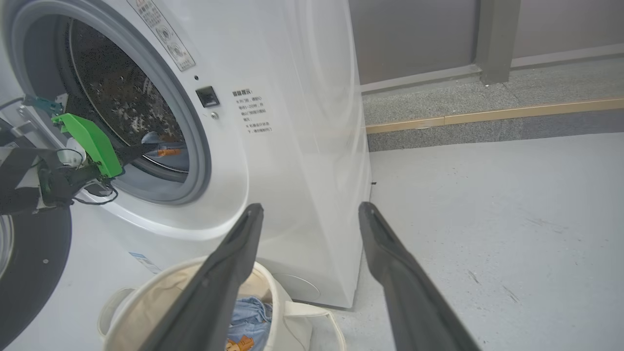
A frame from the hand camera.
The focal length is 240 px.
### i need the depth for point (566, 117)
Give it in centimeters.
Maybe 73.4cm.

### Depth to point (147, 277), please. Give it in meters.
About 0.767m from the camera.

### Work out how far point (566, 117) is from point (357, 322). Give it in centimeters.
It's about 91.4cm.

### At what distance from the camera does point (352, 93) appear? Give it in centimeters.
52.9cm from the camera.

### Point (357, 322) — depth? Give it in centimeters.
Estimated at 49.3cm.

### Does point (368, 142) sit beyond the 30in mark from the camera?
yep

